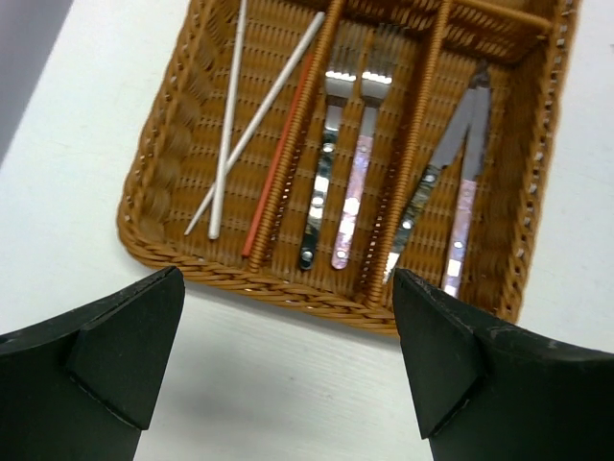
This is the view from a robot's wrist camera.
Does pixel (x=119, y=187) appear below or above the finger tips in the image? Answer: Above
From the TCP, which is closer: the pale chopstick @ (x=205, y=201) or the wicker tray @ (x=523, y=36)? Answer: The pale chopstick
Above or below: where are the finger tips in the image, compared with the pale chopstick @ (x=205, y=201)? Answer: Below
